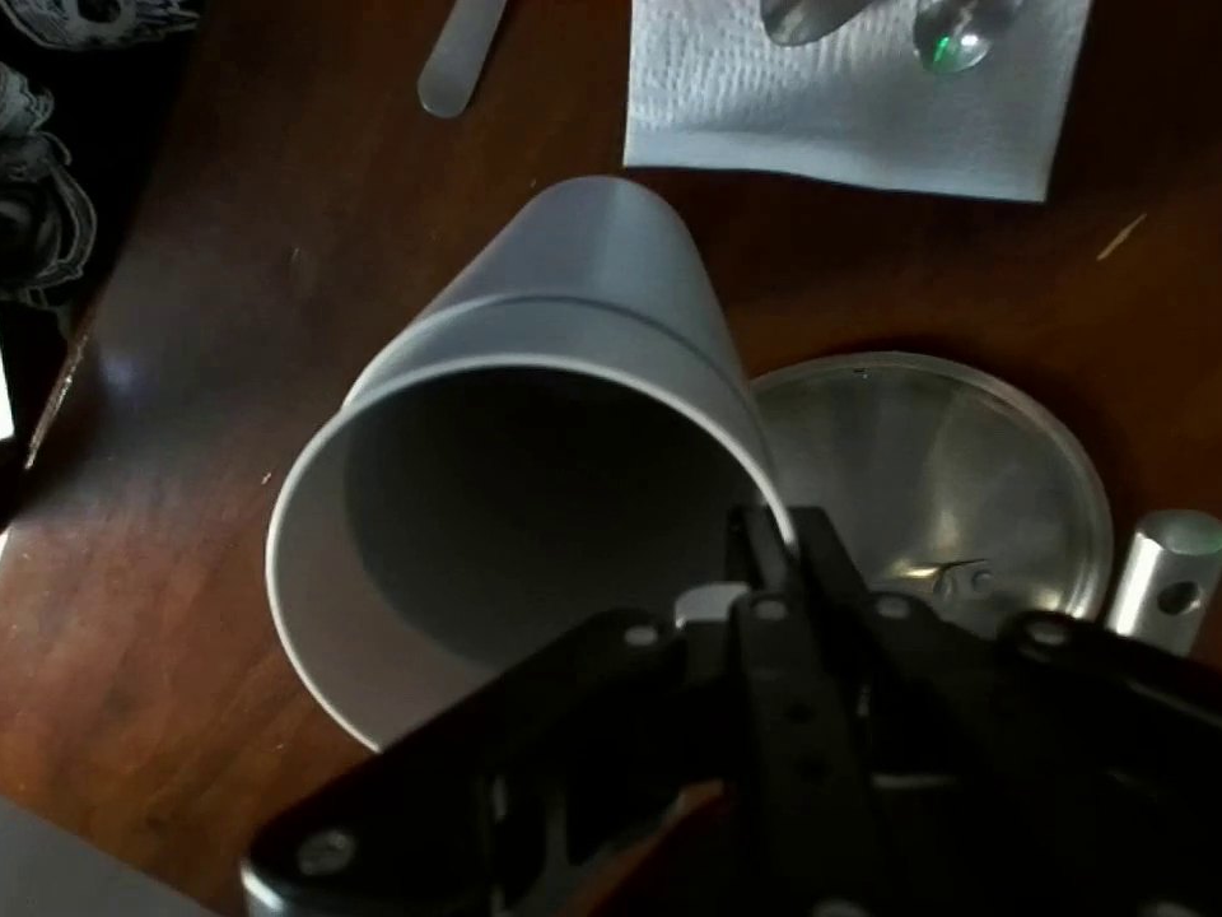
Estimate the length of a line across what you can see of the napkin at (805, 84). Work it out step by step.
Actual size ≈ 14.2 cm
Opposite edges: (630, 74), (1066, 101)
Apparent size = √((1066 - 630)² + (101 - 74)²) = 437 px
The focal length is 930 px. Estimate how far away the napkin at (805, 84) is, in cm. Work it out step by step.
Depth = focal length × actual size / apparent size = 930 × 14.2 / 437 = 30.2 cm
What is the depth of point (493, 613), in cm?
21.5
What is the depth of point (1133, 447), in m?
0.36
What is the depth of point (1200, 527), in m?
0.26
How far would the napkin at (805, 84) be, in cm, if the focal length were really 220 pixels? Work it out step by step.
Depth = focal length × actual size / apparent size = 220 × 14.2 / 437 = 7.1 cm
